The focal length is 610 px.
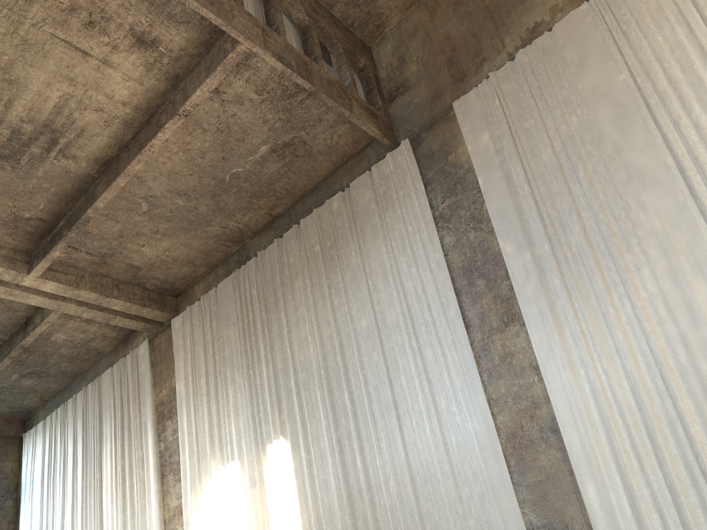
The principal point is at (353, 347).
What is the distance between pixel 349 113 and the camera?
34.1ft

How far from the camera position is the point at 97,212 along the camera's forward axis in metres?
11.5

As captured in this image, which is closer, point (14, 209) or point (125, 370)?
point (14, 209)

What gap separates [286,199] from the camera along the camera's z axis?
12951 mm

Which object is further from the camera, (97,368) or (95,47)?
(97,368)

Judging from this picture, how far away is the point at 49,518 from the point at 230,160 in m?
12.2

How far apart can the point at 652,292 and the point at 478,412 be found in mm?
2849

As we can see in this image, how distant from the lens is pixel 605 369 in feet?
25.4

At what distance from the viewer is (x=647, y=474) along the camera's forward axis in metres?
7.18

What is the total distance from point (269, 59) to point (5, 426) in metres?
16.6

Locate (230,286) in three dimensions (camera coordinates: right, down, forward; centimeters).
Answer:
(-279, -137, 1381)

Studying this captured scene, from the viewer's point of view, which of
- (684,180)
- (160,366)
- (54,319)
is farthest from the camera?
(160,366)

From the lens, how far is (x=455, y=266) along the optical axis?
9930 mm

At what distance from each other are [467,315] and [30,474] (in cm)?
1589

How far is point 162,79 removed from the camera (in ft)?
32.1

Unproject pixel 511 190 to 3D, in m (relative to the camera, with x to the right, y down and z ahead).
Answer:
(2.43, -2.41, 9.31)

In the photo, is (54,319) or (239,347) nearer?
(239,347)

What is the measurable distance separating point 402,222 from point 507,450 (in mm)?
4382

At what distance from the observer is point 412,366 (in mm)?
9886

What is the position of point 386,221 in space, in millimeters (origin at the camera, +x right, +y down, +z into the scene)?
(593, -2266, 10980)

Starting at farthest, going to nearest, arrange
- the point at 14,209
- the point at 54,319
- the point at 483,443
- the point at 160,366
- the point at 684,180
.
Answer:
the point at 160,366 > the point at 54,319 > the point at 14,209 > the point at 483,443 > the point at 684,180

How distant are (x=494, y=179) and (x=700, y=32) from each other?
3.18m

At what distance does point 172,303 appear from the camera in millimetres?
15479
